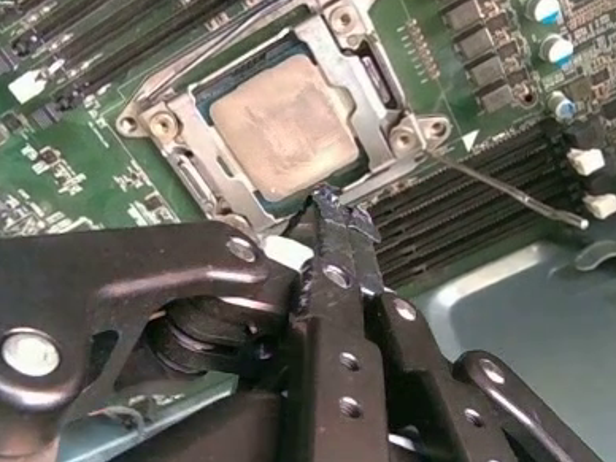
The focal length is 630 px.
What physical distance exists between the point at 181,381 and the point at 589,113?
0.185 meters

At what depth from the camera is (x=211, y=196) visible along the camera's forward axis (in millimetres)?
230

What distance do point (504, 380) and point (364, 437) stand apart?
0.153 feet

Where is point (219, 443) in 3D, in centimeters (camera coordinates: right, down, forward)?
(-1.1, 2.6, 7.4)

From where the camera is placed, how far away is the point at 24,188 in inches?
9.15

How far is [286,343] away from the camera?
100mm

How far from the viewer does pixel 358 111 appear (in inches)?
8.52

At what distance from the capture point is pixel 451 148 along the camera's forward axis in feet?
0.763

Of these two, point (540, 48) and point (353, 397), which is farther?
point (540, 48)

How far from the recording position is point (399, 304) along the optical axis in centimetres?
12.6

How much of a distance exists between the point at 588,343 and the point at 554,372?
1.5 cm

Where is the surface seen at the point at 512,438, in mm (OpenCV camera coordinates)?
(34, 35, 104)

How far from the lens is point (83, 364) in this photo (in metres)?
0.071

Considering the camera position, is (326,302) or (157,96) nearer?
(326,302)

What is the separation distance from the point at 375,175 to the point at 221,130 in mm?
58

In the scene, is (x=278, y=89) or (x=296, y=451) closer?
(x=296, y=451)

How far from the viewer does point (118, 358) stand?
0.094m

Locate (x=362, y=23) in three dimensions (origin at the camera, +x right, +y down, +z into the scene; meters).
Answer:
(0.017, -0.066, 0.205)

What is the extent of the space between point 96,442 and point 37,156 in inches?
5.73

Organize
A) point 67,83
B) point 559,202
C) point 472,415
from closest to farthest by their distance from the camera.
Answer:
1. point 472,415
2. point 67,83
3. point 559,202

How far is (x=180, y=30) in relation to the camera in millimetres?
206

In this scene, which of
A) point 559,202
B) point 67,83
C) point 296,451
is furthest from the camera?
point 559,202

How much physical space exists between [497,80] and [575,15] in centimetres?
3.1
